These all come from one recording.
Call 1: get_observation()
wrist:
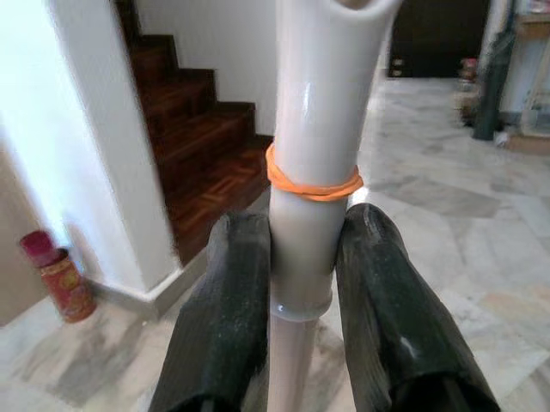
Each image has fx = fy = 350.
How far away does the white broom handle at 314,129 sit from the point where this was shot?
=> About 7.1cm.
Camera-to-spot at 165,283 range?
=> About 106.7cm.
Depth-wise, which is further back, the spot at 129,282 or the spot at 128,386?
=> The spot at 129,282.
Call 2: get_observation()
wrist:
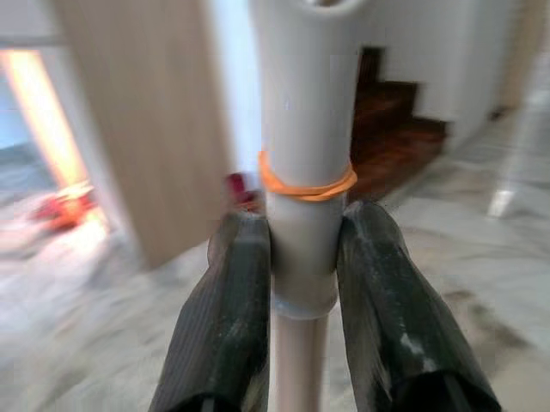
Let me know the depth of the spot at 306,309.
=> About 10.1cm.
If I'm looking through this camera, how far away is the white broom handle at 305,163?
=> About 7.6cm.
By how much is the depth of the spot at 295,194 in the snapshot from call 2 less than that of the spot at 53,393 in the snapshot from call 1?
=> 79.7cm.
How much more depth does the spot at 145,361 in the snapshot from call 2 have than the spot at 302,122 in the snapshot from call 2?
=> About 85.8cm.
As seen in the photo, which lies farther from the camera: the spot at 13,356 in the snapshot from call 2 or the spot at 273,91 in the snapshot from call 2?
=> The spot at 13,356 in the snapshot from call 2.
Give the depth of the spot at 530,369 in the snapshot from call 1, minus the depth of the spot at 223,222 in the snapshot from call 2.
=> 77.8cm.
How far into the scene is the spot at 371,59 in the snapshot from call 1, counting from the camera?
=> About 6.7cm.
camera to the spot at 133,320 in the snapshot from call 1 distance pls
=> About 106.3cm.
